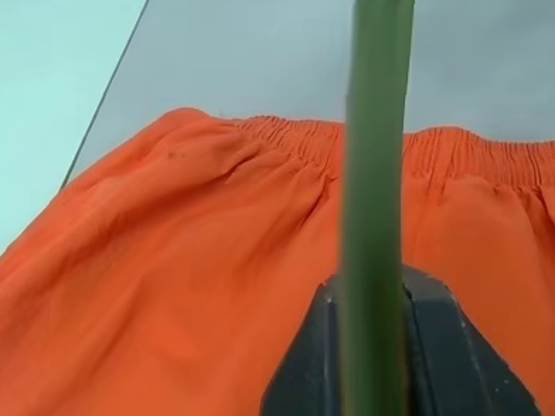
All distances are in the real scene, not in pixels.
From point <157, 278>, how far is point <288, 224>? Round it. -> 6 cm
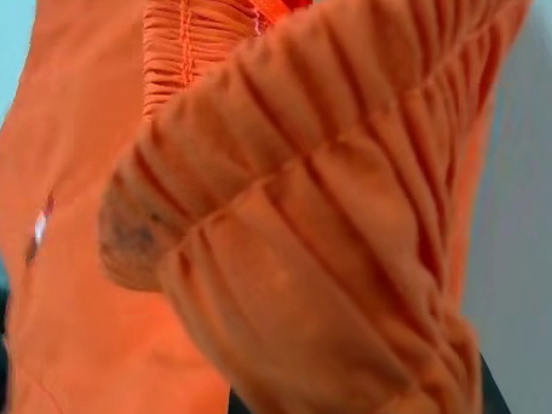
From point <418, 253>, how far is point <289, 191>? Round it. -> 3 cm
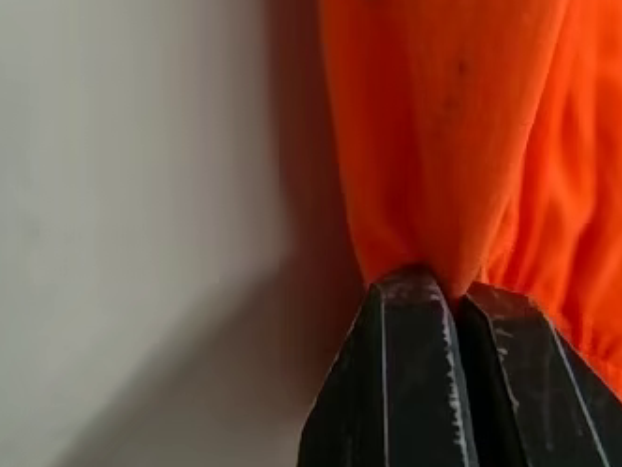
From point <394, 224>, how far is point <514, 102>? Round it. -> 2 cm
